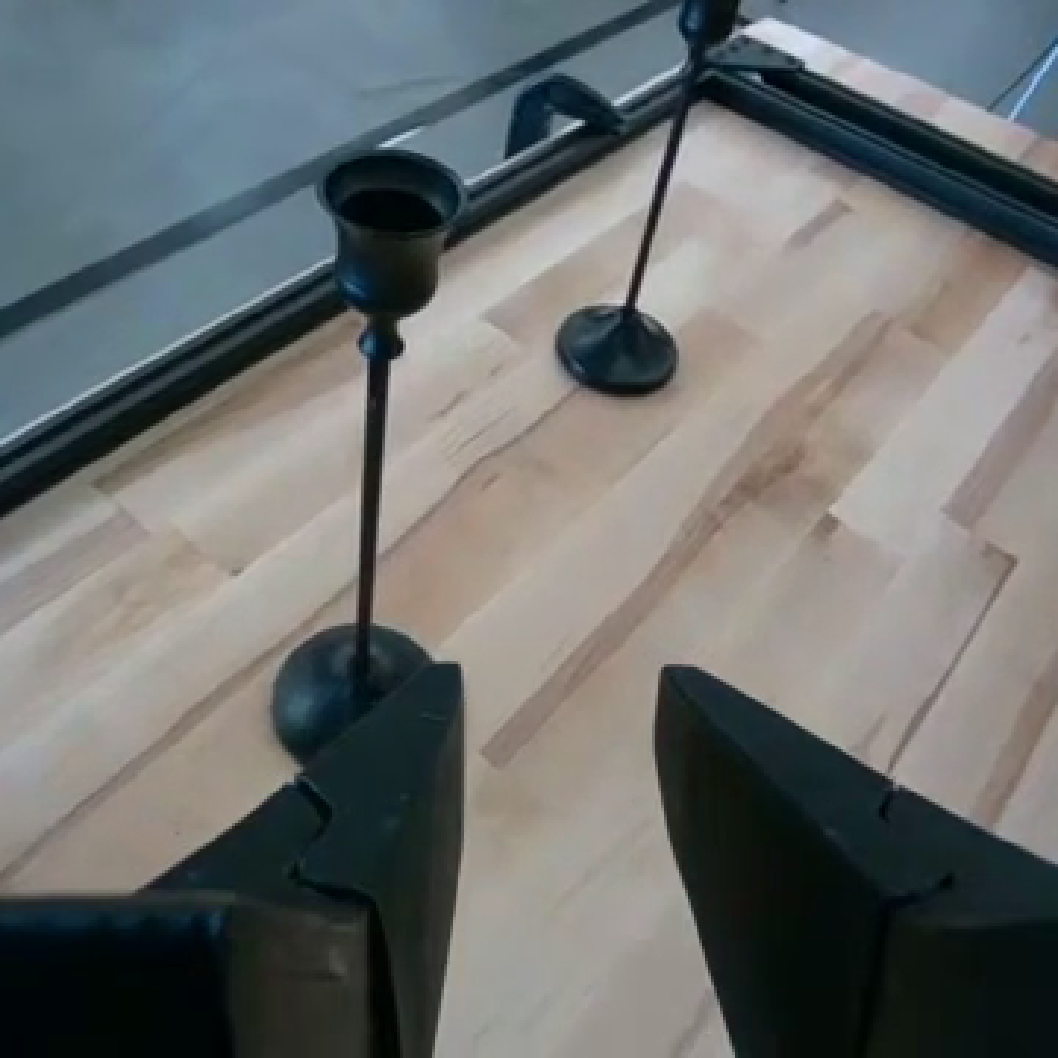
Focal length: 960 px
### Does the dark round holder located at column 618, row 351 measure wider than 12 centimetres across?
Nope

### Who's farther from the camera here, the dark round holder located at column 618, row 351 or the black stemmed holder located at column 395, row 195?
That would be the dark round holder.

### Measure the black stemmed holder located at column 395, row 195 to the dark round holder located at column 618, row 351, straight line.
My estimate is 32.1 centimetres.

